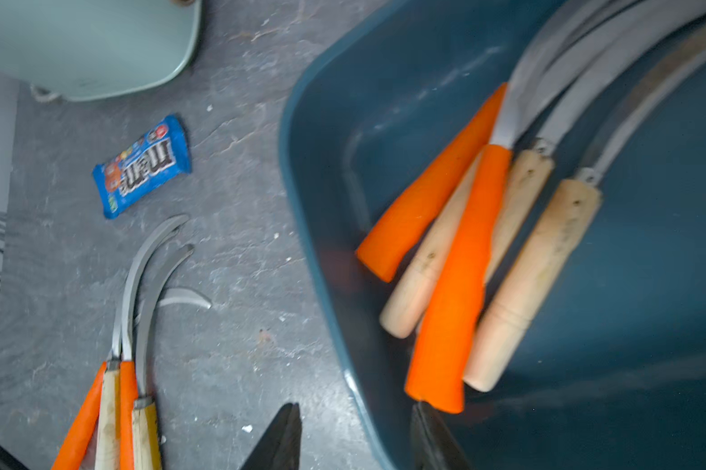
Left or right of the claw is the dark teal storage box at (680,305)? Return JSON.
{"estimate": "right"}
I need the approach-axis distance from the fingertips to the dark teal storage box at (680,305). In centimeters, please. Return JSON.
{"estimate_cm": 7.4}
